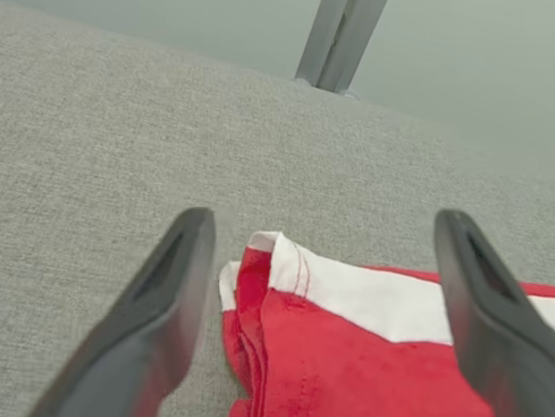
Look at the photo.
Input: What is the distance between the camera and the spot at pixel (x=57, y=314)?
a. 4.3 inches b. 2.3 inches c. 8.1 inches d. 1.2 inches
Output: c
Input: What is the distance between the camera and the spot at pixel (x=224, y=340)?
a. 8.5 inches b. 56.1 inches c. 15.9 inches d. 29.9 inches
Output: a
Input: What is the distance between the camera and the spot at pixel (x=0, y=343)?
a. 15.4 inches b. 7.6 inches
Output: b
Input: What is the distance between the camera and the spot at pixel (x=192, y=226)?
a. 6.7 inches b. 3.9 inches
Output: b
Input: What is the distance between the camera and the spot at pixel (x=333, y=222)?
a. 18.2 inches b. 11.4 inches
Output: b
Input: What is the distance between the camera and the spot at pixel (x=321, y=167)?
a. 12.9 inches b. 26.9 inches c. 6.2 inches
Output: a
